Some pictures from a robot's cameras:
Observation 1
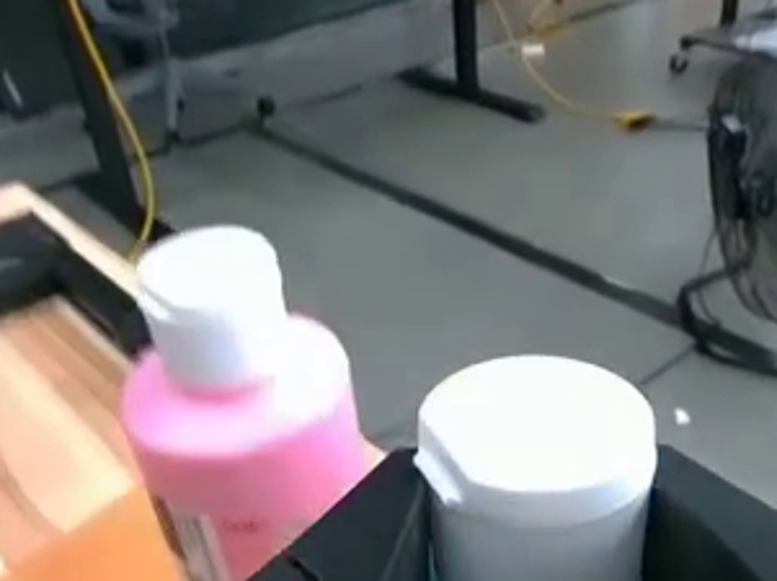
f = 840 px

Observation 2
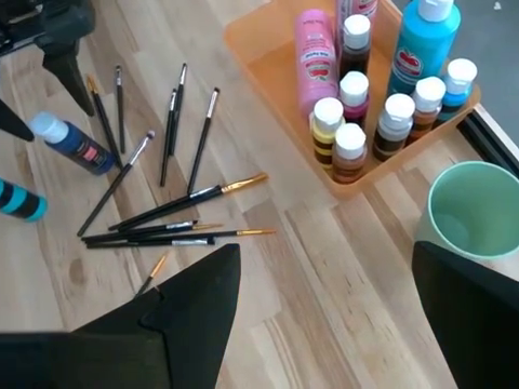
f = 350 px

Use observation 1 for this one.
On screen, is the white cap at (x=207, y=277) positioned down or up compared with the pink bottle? up
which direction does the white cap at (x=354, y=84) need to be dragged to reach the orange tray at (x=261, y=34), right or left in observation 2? left
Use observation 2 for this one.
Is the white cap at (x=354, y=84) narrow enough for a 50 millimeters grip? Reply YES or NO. YES
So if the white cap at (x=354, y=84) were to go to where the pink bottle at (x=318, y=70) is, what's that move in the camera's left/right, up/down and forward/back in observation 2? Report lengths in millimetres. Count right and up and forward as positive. [-30, 38, 71]
